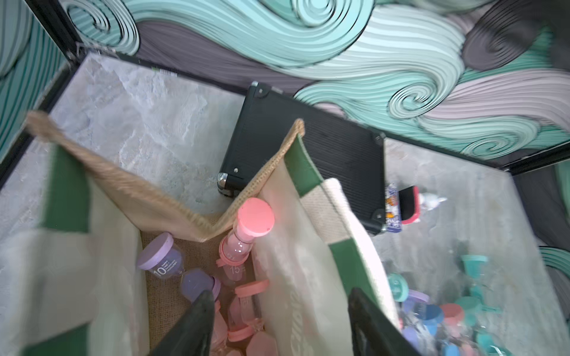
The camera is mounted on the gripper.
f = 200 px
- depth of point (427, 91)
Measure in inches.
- 17.4 inches
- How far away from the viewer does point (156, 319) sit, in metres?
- 0.257 metres
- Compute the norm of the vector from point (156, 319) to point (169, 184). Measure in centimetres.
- 18.1 centimetres
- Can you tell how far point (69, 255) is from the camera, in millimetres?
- 92 millimetres
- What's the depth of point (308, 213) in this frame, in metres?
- 0.157 metres
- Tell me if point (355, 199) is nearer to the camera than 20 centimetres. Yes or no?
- no
